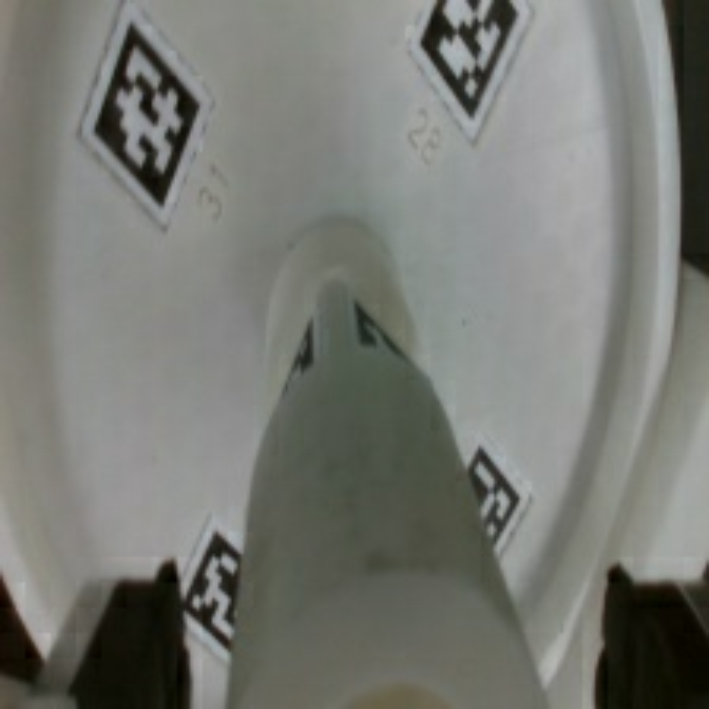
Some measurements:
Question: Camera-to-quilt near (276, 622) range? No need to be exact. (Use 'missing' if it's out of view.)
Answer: missing

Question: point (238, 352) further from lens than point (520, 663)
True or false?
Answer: true

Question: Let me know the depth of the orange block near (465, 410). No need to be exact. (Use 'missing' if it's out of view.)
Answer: missing

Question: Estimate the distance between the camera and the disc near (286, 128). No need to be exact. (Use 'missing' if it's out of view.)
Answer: about 5 in

